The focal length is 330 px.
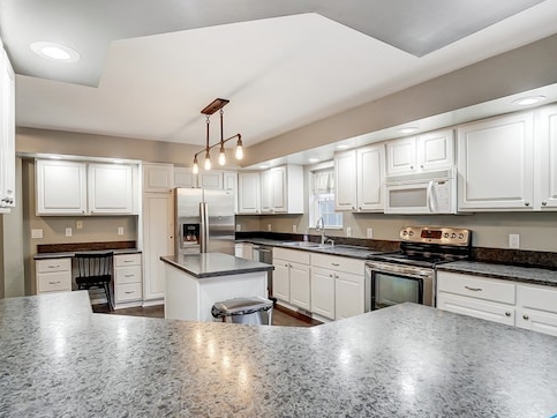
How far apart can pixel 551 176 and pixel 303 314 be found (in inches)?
121

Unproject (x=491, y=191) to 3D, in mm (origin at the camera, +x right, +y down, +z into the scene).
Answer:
(1748, -144, 2662)

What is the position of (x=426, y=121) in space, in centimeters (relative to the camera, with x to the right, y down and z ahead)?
(130, -76, 290)

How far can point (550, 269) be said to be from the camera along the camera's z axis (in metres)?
2.46

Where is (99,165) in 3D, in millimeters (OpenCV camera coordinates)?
(-2595, -623, 5000)

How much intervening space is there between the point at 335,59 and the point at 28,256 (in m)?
4.81

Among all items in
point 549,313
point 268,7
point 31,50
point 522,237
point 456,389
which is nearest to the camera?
point 456,389

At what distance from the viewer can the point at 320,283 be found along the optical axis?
4.00m

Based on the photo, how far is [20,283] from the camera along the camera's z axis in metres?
4.56

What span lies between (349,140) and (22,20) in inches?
114

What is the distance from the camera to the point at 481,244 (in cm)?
296

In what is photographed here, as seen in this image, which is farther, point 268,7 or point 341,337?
point 268,7

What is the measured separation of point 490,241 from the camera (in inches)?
114

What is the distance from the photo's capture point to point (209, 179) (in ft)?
18.5

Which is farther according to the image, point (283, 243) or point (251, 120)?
point (283, 243)

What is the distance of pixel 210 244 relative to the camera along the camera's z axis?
513 cm

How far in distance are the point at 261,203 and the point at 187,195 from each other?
137 centimetres

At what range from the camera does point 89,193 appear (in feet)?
16.1

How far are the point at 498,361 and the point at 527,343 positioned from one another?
0.22 m

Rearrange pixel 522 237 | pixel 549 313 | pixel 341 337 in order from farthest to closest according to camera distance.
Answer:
pixel 522 237
pixel 549 313
pixel 341 337

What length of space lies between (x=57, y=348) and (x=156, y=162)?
4.42 meters

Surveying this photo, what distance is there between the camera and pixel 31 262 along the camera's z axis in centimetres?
472
